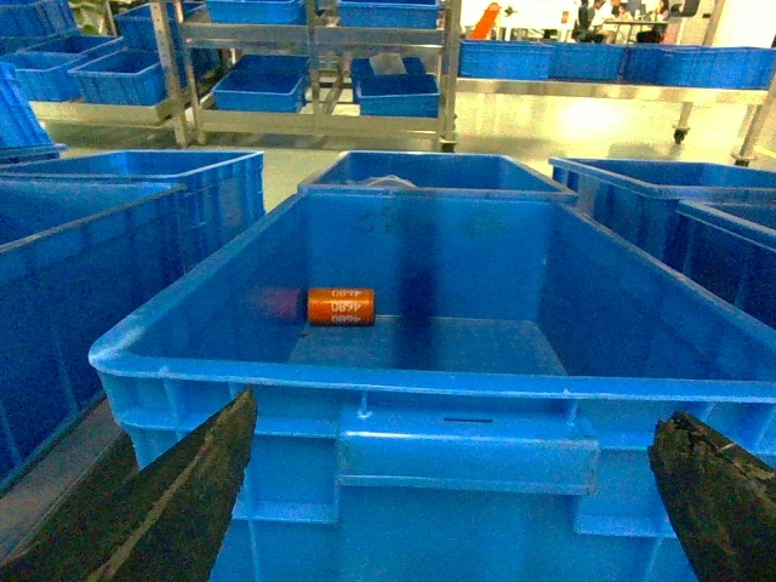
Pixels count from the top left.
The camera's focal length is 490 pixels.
How wide does the orange cap measure?
~43 mm

Order the crate and the orange cap by distance to the camera: which is closest?
The crate

Between the orange cap and the crate, how far is it?
~408 mm

